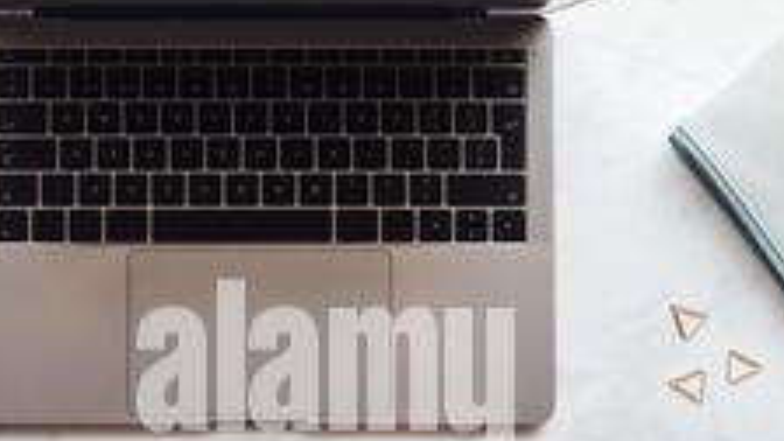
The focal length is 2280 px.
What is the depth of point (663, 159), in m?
1.194
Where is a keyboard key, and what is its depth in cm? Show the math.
Location: (239, 225)
Opposite edges: (152, 225), (330, 225)
Span in the image = 330 − 152 = 178 px
Physical span ≈ 9.2 cm
Distance = focal length × physical span ÷ span in the image = 2280 × 9.2 ÷ 178 = 117.8 cm
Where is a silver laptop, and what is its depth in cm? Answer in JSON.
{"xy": [253, 197], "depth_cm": 117.5}
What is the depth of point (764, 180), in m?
1.182
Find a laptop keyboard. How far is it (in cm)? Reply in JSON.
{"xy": [260, 145], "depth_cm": 117.5}
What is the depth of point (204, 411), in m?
1.180
